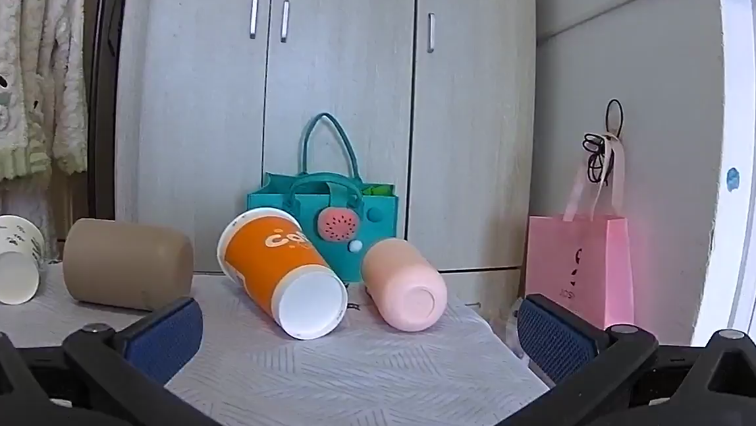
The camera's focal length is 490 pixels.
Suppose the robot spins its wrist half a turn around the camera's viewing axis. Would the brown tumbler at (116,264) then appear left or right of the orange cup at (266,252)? right
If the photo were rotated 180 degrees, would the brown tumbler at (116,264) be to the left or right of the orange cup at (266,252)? right
